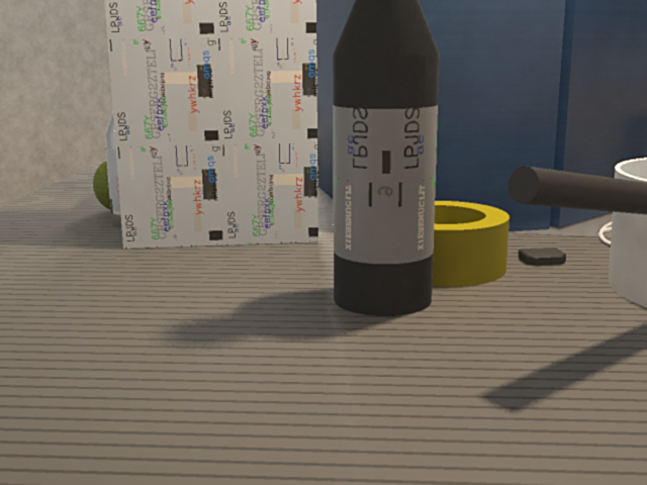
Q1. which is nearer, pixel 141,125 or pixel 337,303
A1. pixel 337,303

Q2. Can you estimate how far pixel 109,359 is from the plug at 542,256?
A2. roughly 388 millimetres

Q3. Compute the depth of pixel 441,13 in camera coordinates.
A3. Estimated at 734 millimetres.

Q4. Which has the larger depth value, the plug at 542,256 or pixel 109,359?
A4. The plug at 542,256, it's more distant.

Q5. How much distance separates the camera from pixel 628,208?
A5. Somewhere near 501 millimetres.

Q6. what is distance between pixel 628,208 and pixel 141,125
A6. I'd say 440 millimetres.

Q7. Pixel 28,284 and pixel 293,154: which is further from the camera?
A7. Farther: pixel 293,154

